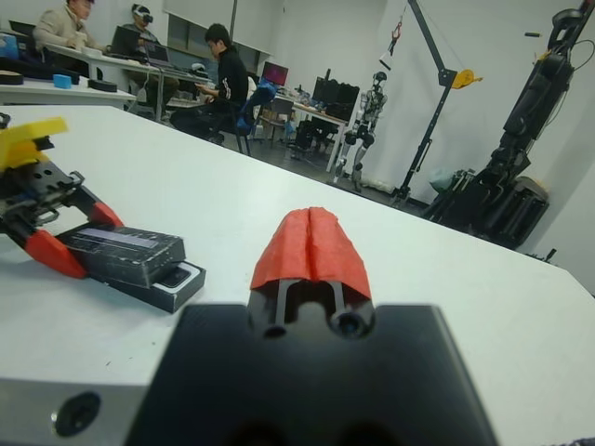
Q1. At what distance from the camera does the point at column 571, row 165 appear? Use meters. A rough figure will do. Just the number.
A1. 2.5

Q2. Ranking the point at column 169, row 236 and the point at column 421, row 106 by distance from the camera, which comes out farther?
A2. point at column 421, row 106

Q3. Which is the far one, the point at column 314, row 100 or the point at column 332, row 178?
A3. point at column 314, row 100

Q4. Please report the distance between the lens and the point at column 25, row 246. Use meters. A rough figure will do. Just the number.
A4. 0.2

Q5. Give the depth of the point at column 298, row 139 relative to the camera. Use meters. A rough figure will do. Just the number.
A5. 4.1

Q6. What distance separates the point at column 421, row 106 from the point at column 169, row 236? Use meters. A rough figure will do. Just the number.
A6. 3.4

